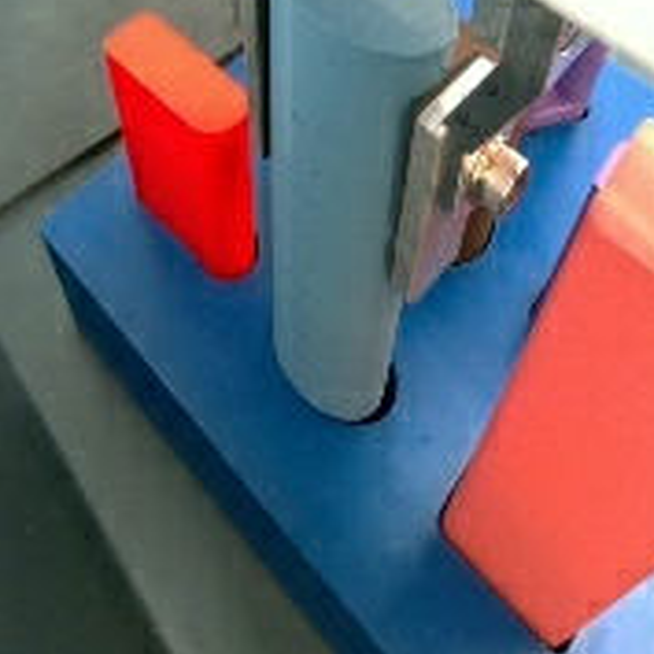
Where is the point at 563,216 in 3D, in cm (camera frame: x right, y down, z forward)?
(9.4, -3.3, 23.1)

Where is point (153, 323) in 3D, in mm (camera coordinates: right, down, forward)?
(-60, -1, 197)

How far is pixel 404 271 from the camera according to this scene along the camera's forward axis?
0.452 feet

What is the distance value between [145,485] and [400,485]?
0.103m

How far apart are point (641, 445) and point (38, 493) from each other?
0.179 metres

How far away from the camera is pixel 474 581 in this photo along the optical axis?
0.166 meters

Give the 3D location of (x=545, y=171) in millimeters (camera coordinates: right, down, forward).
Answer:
(90, -48, 241)

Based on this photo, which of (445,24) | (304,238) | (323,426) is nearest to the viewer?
(445,24)

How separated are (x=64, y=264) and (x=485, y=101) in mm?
161

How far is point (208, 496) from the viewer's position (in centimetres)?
22.2

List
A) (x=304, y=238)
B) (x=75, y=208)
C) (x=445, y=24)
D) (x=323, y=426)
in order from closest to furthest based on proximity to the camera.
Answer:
(x=445, y=24), (x=304, y=238), (x=323, y=426), (x=75, y=208)

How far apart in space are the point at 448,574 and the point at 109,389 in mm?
149

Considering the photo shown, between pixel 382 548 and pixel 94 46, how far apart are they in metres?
0.239

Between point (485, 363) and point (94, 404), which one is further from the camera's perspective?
point (94, 404)

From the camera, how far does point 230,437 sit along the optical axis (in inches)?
7.10

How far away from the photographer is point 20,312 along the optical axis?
0.830ft

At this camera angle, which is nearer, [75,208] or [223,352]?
[223,352]

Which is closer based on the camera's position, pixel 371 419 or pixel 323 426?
pixel 323 426

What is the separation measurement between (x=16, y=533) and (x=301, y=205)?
108 millimetres

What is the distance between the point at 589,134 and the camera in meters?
0.253

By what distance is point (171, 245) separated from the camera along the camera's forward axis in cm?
21.1

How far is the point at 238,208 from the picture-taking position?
0.187 meters

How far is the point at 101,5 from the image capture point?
0.289 metres
